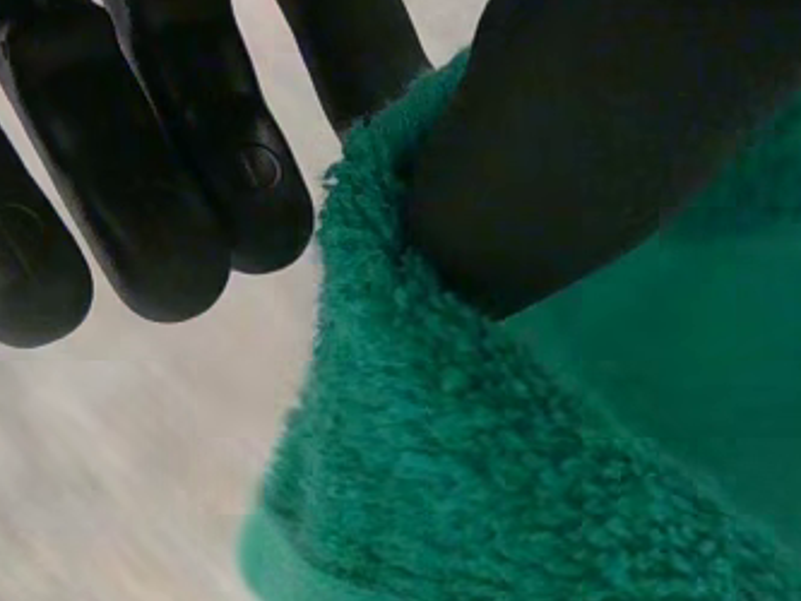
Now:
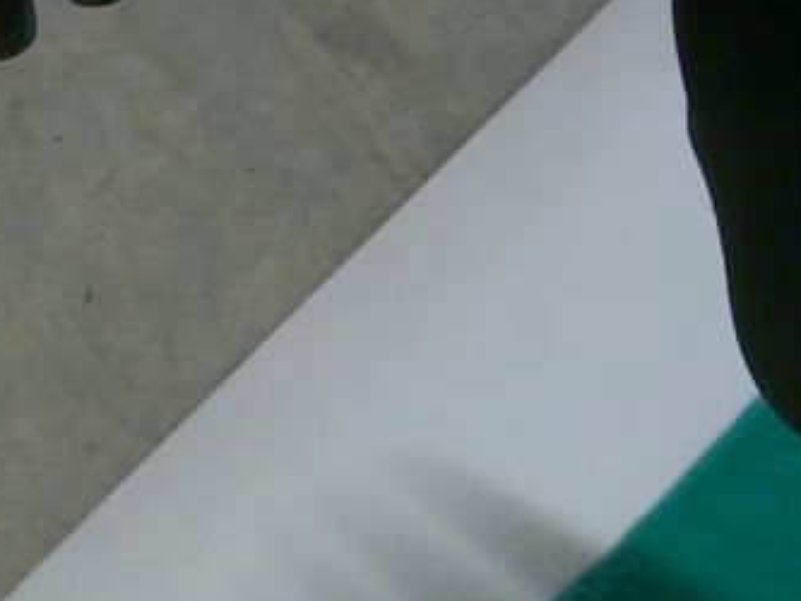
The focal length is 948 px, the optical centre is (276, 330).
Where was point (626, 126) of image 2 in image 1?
out of view
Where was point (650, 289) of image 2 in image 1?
out of view
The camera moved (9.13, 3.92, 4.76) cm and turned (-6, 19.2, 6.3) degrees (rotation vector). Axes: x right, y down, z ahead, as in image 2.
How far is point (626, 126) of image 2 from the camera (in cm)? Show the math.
In image 1: out of view, so can't triangulate
Depth by eye ≈ 48.2 cm
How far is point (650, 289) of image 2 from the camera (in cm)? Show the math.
In image 1: out of view, so can't triangulate
Depth by eye ≈ 36.0 cm
